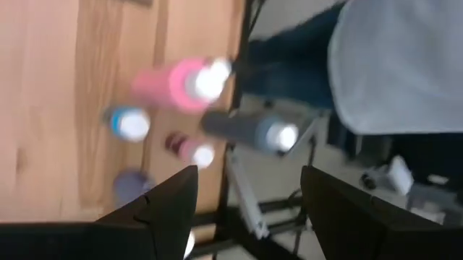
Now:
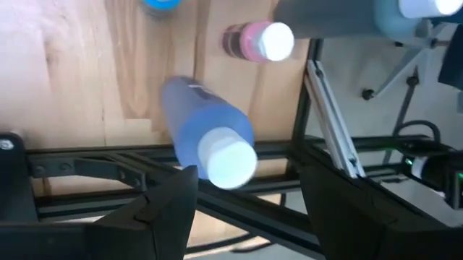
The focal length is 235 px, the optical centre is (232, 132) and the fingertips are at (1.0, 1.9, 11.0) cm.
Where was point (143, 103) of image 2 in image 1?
[98, 192]
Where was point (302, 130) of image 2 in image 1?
[224, 202]
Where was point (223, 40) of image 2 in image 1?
[165, 143]
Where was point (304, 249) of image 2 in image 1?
out of view
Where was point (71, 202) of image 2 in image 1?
out of view
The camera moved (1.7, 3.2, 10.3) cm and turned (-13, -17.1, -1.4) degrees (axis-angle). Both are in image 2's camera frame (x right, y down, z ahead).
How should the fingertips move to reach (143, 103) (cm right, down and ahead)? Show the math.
In image 1: (98, 192)
Lens distortion: small
With the camera's turn undone = (98, 192) rotated by (13, 17.1, 1.4) degrees = (181, 132)
Parallax in x = 181 − 143 = 38 px
Pixels from centre = 181 − 232 = -51 px
Depth = (focal length × move right − pixels from centre × move ahead) / parallax = (235 × 1.7 − (-51) × 10.3) / 38 = (399.5 − (-525.3)) / 38 = 924.8 / 38 = 24.3 cm
Right of the camera = (x − centre x) × depth / focal length = (143 − 232) × 24.3 / 235 = -9.2 cm
Down from the camera = (y − centre y) × depth / focal length = (103 − 132) × 24.3 / 235 = -3.0 cm
Offset = (right, down, depth) − fingertips = (-9.2, -3.0, 24.3) − (1.0, 1.9, 11.0) = (-10.2, -4.9, 13.3) cm
Between the fingers? no
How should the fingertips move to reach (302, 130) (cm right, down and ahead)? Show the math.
In image 1: (224, 202)
Lens distortion: small
With the camera's turn undone = (224, 202) rotated by (13, 17.1, 1.4) degrees = (294, 148)
Parallax in y = 148 − 130 = 18 px
Pixels from centre = 148 − 132 = 16 px
Depth = (focal length × move down − pixels from centre × move ahead) / parallax = (235 × 3.2 − 16 × 10.3) / 18 = (752 − 164.8) / 18 = 587.2 / 18 = 32.6 cm
Right of the camera = (x − centre x) × depth / focal length = (302 − 232) × 32.6 / 235 = 9.7 cm
Down from the camera = (y − centre y) × depth / focal length = (130 − 132) × 32.6 / 235 = -0.3 cm
Offset = (right, down, depth) − fingertips = (9.7, -0.3, 32.6) − (1.0, 1.9, 11.0) = (8.7, -2.2, 21.6) cm
Between the fingers? no
